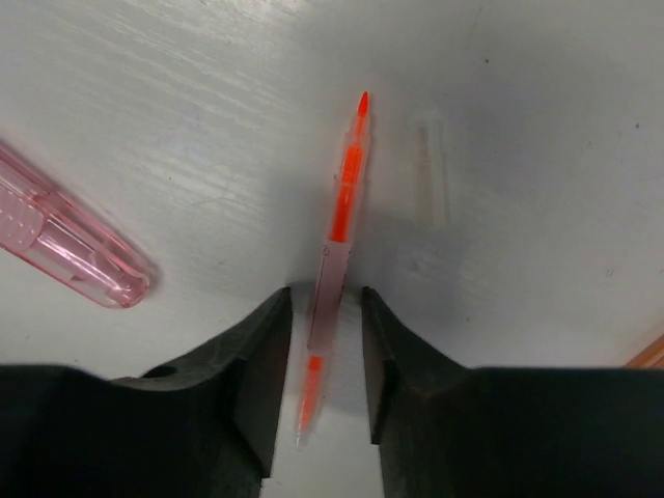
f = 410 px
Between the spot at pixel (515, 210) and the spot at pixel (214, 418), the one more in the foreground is the spot at pixel (214, 418).
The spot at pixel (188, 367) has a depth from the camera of 8 centimeters.
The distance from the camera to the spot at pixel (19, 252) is 13 centimeters.
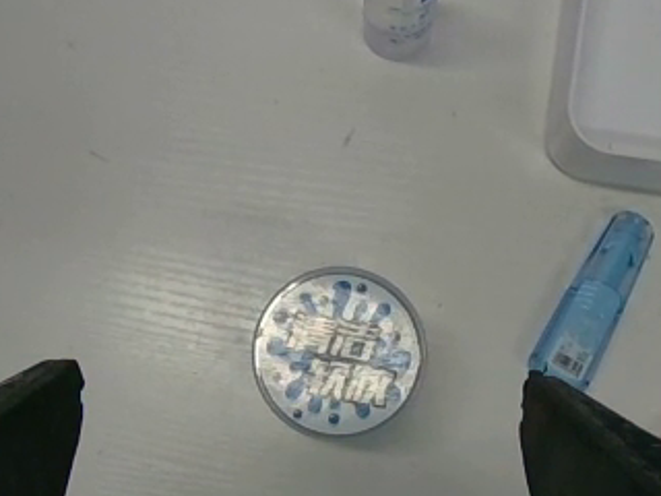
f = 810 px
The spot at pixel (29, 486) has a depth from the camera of 12 centimeters.
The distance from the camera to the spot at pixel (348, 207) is 37 centimeters.
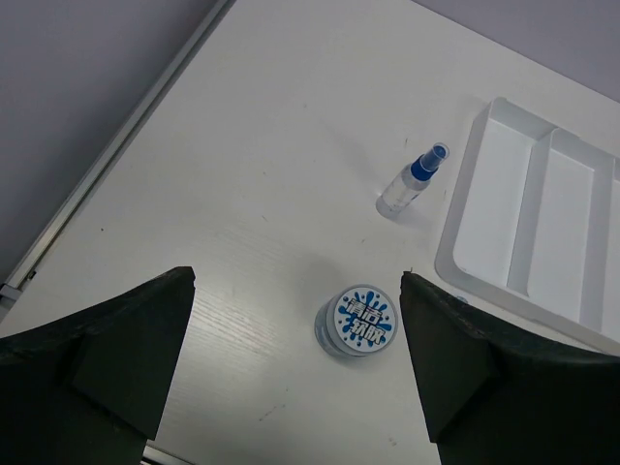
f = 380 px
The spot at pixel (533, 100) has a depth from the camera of 58 centimeters.
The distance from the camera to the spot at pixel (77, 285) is 37 centimeters.
